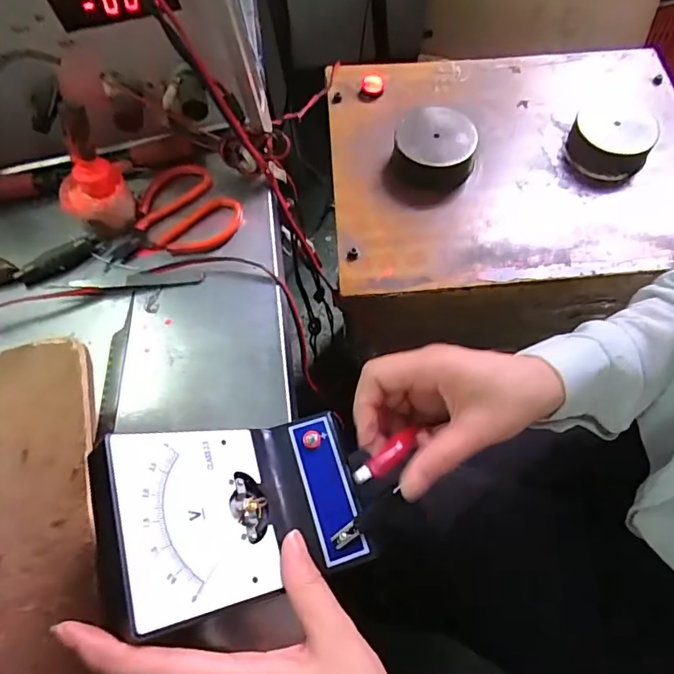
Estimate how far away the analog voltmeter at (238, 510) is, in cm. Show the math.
Edge pixels: (99, 573), (370, 545)
Real span ≈ 14.7 cm
Span in pixels = √((370 − 99)² + (573 − 545)²) = 272 px
Focal length ≈ 490 px
Distance from the camera = focal length × real span / span in pixels = 490 × 14.7 / 272 = 26.5 cm
